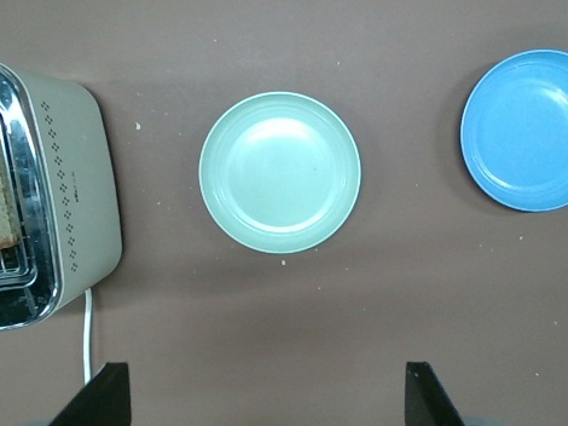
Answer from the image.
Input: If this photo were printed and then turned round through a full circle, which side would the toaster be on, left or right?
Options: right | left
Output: left
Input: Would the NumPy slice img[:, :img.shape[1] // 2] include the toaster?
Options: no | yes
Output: yes
